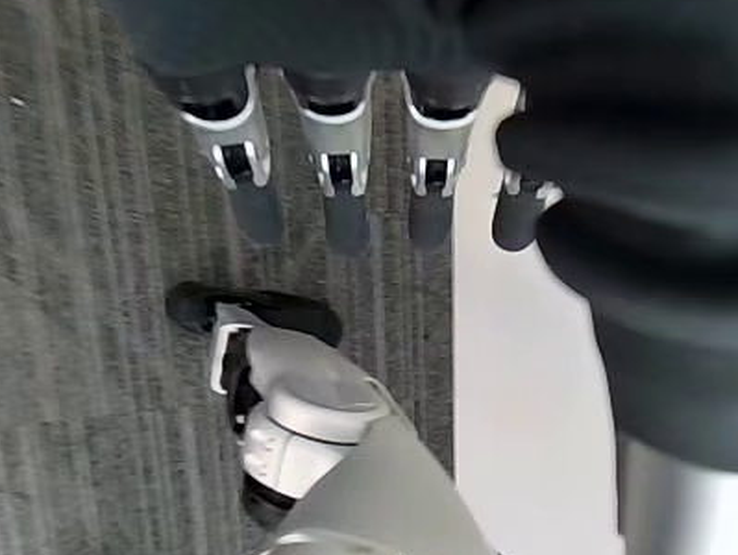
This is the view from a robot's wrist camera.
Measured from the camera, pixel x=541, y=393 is 520 millimetres away.
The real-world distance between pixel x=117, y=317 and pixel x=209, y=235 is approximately 127 millimetres.
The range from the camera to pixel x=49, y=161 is 616 millimetres.
